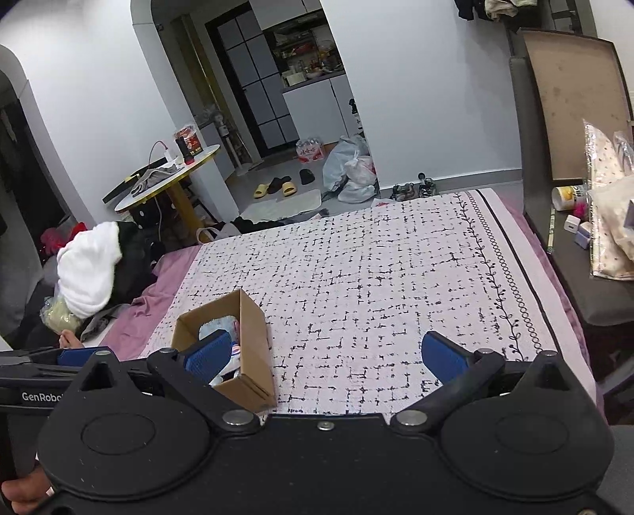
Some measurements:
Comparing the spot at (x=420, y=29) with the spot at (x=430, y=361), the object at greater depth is the spot at (x=420, y=29).
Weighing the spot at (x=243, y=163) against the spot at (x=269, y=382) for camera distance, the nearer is the spot at (x=269, y=382).
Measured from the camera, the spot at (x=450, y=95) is 1.28 m away.
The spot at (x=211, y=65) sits 2.73 m from the camera.
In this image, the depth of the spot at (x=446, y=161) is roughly 1.53 m.
